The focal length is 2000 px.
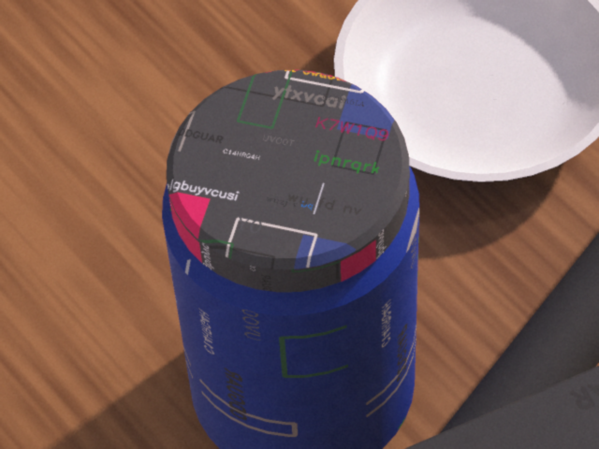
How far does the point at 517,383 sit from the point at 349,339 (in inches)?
3.03

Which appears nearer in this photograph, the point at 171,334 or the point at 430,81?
the point at 171,334

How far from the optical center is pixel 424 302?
24.92 inches

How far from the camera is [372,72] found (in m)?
0.68

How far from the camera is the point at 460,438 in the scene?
0.43m

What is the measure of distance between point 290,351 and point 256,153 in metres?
0.05

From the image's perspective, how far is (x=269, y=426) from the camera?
567 mm

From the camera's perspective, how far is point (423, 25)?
2.258 feet

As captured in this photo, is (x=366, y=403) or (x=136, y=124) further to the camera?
(x=136, y=124)

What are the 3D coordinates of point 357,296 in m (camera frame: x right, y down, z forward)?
(0.015, 0.019, 0.516)

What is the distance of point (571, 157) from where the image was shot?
2.100ft

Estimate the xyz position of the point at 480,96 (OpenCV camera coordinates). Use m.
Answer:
(0.061, -0.043, 0.672)

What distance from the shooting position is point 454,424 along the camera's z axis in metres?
0.58

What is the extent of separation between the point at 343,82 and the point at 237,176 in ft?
0.13

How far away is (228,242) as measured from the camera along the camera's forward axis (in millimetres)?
503

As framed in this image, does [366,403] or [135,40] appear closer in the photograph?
[366,403]

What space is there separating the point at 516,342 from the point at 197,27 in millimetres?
175

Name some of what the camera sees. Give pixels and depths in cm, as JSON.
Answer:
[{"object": "bowl", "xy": [479, 79], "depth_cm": 67.6}]
